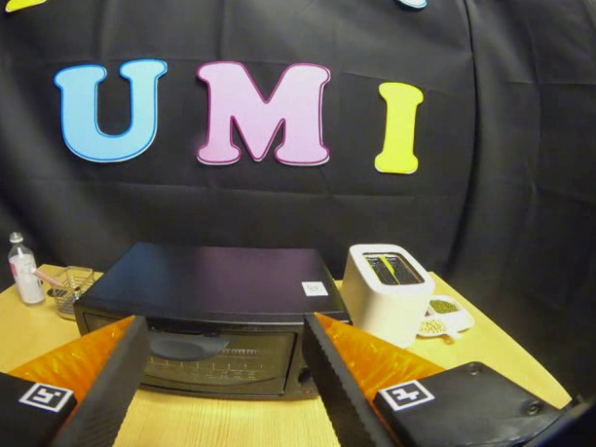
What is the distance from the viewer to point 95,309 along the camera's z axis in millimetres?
293

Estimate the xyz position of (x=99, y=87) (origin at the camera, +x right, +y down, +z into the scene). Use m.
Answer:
(-0.503, -0.407, 0.640)

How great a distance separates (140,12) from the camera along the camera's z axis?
60.1 cm

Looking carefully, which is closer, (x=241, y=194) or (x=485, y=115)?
(x=241, y=194)

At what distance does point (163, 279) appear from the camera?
38.0 cm

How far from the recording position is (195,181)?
0.796 m

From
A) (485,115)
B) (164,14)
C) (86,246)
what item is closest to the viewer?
(164,14)

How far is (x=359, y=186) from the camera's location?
3.006 ft

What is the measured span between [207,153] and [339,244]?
484 millimetres

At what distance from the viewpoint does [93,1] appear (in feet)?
1.758

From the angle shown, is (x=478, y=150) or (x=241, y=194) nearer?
(x=241, y=194)

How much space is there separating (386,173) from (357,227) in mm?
201

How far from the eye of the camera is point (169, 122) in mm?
730

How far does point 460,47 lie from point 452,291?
0.945 meters

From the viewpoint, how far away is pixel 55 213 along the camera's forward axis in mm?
693

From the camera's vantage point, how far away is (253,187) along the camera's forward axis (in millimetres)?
839

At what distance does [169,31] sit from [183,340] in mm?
831

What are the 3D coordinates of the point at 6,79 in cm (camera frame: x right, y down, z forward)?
(-79.8, -45.6, 51.8)

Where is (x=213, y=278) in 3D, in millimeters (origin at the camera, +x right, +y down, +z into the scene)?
(-108, 84, 405)

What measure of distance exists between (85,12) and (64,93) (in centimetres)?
29.3

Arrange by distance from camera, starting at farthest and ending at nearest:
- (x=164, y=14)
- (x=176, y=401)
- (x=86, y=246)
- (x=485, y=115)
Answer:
(x=485, y=115)
(x=86, y=246)
(x=164, y=14)
(x=176, y=401)

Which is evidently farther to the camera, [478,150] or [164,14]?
[478,150]

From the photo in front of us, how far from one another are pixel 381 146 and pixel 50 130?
0.950 metres
